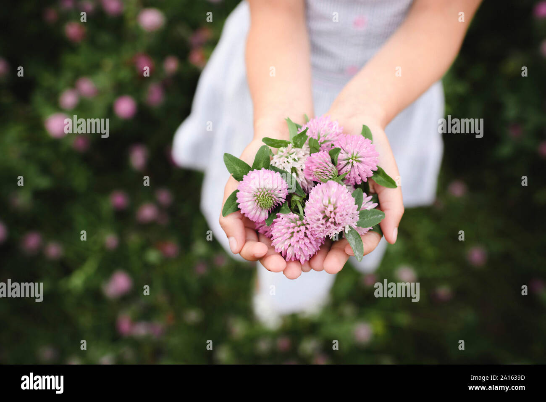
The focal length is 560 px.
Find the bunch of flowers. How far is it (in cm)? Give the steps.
Pixel: (309, 188)
Edges: (224, 204), (387, 175)
Size in pixels = √((387 − 224)² + (204 − 175)²) = 166 px
Real size ≈ 10.0 cm
Distance from the camera = focal length × real size / size in pixels = 560 × 10.0 / 166 = 33.7 cm
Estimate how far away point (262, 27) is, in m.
0.39
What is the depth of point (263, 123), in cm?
36.3
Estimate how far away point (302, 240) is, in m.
0.33
